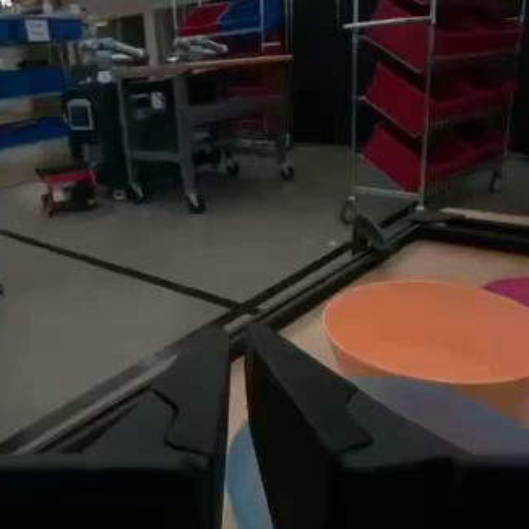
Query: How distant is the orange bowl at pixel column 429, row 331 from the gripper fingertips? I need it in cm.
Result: 43.1 cm
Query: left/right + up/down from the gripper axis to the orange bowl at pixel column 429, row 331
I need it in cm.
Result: right by 20.6 cm and down by 17.3 cm
